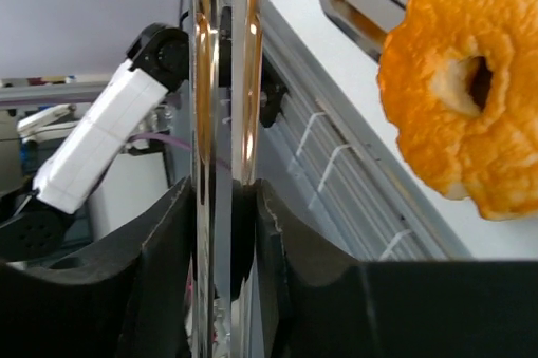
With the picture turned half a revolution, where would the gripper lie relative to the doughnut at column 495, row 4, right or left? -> Right.
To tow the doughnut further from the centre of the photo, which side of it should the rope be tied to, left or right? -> Right.
